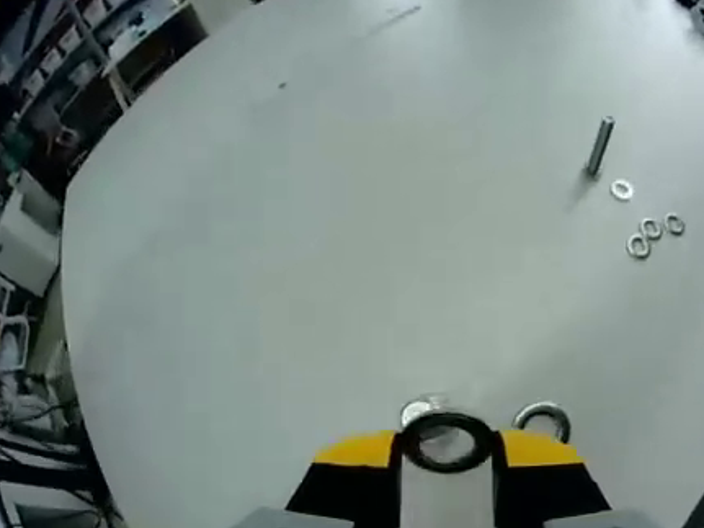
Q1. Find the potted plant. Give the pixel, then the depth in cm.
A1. I can't see the potted plant here.

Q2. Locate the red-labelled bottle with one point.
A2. I'd need a view that shows the red-labelled bottle, and this one doesn't.

